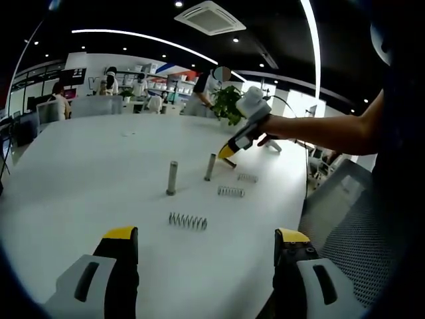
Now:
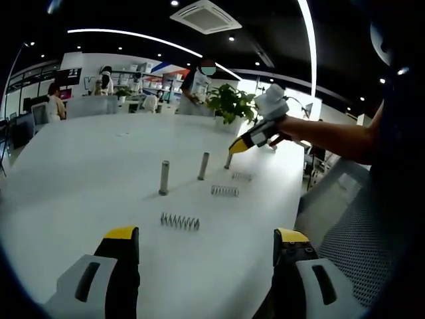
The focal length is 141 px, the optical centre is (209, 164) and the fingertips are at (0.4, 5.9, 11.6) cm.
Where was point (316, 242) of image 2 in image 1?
[319, 243]
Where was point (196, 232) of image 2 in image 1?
[202, 232]
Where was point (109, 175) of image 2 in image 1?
[115, 175]
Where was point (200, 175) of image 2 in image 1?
[207, 176]
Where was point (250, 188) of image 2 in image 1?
[255, 189]
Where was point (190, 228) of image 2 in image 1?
[197, 228]
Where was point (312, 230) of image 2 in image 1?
[315, 231]
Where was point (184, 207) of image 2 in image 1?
[192, 206]
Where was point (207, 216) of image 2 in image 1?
[214, 216]
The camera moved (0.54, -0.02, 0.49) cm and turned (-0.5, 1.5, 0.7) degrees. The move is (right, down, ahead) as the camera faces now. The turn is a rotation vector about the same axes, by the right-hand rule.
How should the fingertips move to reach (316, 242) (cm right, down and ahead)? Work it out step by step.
Match in image 1: (319, 243)
Lens distortion: too large to triangulate
Depth ≈ 16.0 cm
Right of the camera ≈ 18.3 cm
Down from the camera ≈ 13.2 cm
Offset = (right, down, depth) − fingertips = (18.3, 13.2, 16.0) − (0.4, 5.9, 11.6) = (17.9, 7.3, 4.4) cm
Would closing now pinch that exact spot? no
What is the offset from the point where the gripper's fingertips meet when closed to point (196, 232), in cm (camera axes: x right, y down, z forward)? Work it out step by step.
Match in image 1: (202, 232)
Lens distortion: small
Corrected for the turn = (202, 232) rotated by (0.5, -1.5, -0.7) degrees = (199, 231)
Shift in x = 199 − 196 = 3 px, too small to triangulate
Depth ≈ 16.9 cm
Right of the camera ≈ -1.7 cm
Down from the camera ≈ 8.9 cm
Offset = (right, down, depth) − fingertips = (-1.7, 8.9, 16.9) − (0.4, 5.9, 11.6) = (-2.1, 3.0, 5.3) cm
Would closing now pinch that exact spot? no
